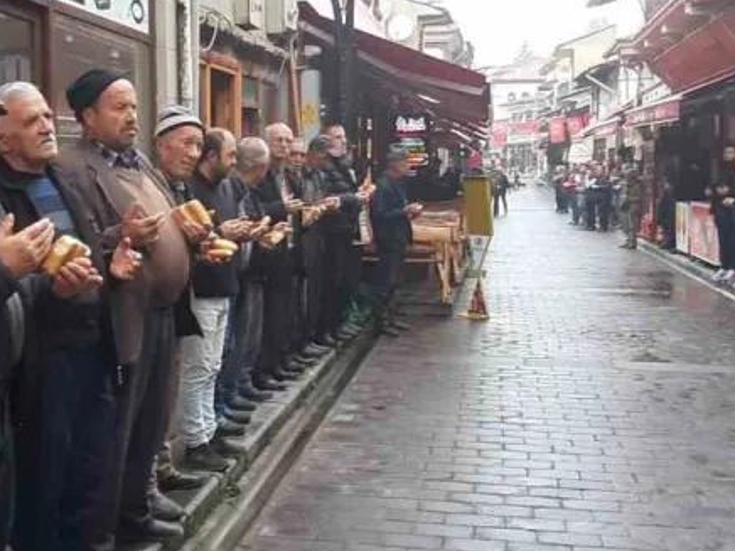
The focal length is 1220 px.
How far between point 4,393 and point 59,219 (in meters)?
1.11

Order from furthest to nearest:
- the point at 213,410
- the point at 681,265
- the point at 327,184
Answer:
the point at 681,265 → the point at 327,184 → the point at 213,410

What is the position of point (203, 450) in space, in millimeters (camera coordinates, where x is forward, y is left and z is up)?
(7077, 969, -1030)

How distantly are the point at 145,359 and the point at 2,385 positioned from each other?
149 centimetres

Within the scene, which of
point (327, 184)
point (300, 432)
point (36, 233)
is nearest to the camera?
point (36, 233)

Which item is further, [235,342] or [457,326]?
[457,326]

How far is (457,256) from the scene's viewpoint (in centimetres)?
1739

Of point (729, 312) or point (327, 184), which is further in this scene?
point (729, 312)

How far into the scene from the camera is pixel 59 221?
4.49 metres

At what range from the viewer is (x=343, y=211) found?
11531 millimetres

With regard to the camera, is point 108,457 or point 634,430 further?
point 634,430

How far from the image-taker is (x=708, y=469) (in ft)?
25.6

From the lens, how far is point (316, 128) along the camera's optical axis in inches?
697

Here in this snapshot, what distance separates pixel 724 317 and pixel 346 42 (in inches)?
231

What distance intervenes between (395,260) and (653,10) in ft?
55.1

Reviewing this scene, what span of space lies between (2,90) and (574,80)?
54.1 m

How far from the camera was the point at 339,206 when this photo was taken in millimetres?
11198

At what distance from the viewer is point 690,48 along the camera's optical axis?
81.1ft

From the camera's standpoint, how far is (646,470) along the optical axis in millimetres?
7746

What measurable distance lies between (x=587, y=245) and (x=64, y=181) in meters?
25.3

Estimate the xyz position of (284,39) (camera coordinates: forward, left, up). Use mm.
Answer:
(16188, 1127, 3137)

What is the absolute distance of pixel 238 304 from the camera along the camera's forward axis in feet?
26.8

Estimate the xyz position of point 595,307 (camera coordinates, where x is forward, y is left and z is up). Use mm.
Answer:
(16291, -2925, -419)
